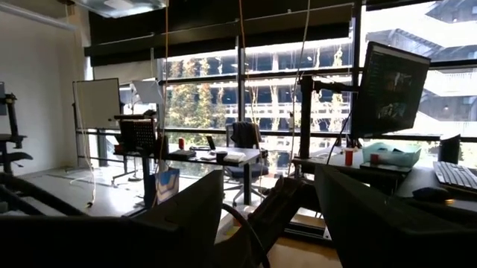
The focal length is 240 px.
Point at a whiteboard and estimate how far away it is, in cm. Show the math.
Position in the image: (97, 92)
Edges: (95, 81), (98, 128)
Size in pixels = √((98 − 95)² + (128 − 81)²) = 47 px
Real size ≈ 71.7 cm
Depth = focal length × real size / size in pixels = 240 × 71.7 / 47 = 366.1 cm
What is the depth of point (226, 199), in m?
3.315
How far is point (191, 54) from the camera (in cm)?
374.0
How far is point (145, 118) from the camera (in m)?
2.478
